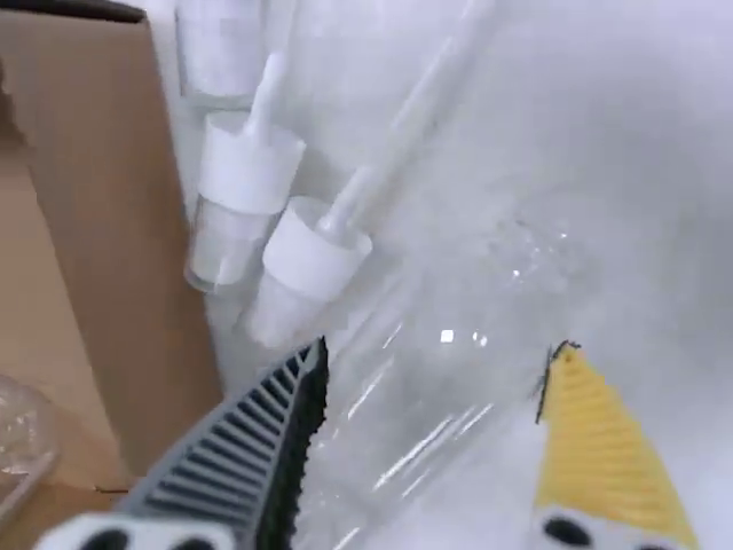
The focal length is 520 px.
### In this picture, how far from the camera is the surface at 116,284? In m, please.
Estimated at 0.149 m.

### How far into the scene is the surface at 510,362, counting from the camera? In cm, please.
Somewhere near 16.8 cm.

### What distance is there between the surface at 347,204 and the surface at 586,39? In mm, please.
The distance is about 77 mm.

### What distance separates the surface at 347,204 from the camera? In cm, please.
Roughly 15.7 cm from the viewpoint.

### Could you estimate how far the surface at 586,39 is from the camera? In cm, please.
It's 12.9 cm away.

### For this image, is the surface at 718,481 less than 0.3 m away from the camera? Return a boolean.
true

